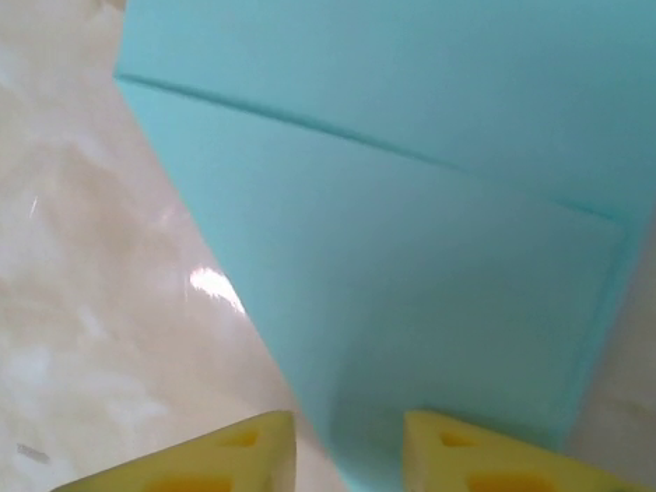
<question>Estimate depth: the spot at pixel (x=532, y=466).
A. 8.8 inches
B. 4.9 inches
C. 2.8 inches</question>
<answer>C</answer>
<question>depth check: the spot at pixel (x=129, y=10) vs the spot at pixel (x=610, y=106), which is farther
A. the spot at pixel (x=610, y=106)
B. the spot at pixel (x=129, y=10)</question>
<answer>B</answer>
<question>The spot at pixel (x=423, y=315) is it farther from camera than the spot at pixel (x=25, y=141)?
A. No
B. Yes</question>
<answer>A</answer>
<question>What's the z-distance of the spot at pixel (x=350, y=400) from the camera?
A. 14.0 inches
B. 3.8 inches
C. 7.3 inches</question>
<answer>B</answer>
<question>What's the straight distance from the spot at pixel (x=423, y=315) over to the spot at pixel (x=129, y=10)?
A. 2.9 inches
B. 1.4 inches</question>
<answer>A</answer>
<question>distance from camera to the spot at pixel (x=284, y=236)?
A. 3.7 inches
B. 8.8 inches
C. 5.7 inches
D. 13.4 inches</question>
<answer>A</answer>
